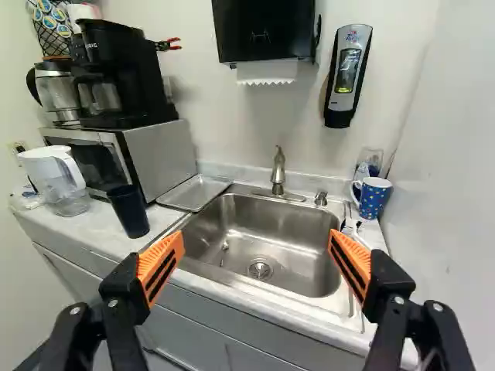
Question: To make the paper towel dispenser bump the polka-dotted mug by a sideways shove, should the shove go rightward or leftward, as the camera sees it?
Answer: rightward

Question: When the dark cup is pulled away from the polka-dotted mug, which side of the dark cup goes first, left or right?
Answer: left

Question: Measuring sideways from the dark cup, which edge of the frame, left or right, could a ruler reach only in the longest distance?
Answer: right

